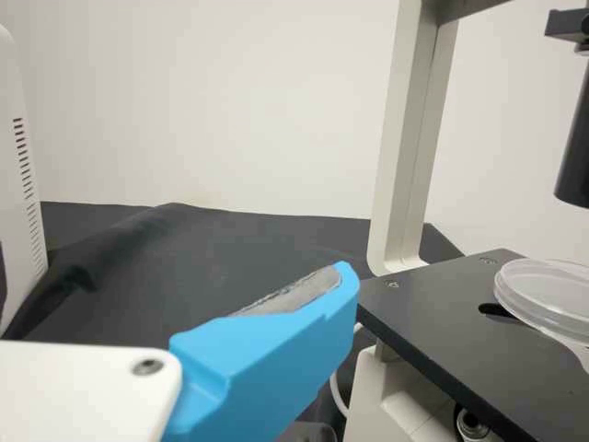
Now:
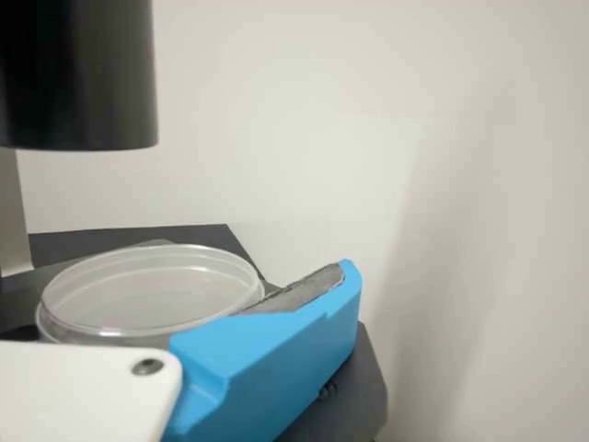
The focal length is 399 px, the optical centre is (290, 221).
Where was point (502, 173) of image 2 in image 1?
out of view
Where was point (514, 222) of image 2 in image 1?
out of view
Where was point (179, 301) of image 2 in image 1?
out of view
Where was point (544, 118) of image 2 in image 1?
out of view
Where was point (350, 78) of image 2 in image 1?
out of view
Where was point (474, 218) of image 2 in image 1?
out of view
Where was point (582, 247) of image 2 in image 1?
out of view
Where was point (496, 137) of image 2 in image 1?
out of view
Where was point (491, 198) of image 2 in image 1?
out of view
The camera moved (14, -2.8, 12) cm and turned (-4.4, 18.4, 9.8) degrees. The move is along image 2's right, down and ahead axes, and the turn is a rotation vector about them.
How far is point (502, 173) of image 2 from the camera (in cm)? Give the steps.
Same point in image 1: out of view, so can't triangulate
Depth by eye ≈ 25.7 cm
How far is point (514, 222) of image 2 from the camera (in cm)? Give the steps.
Same point in image 1: out of view, so can't triangulate
Depth by eye ≈ 25.1 cm
